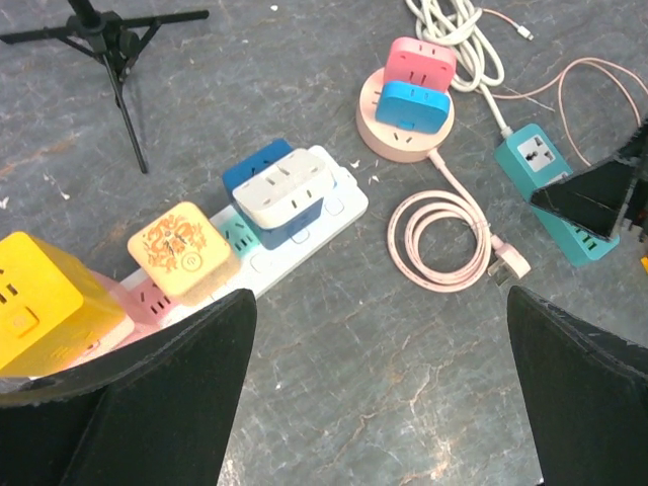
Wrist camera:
With y measured upward from the image's bottom edge, is the y of the pink plastic plug located at (421, 61) less than the y of the teal power strip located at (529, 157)?
=> no
Turning the picture a quarter turn counterclockwise, is the blue plastic plug located at (412, 108) then below or above the teal power strip?
=> below
Would the claim 'the pink plastic plug located at (421, 61) sits to the left of the teal power strip from the camera's view' be a mistake?
=> no
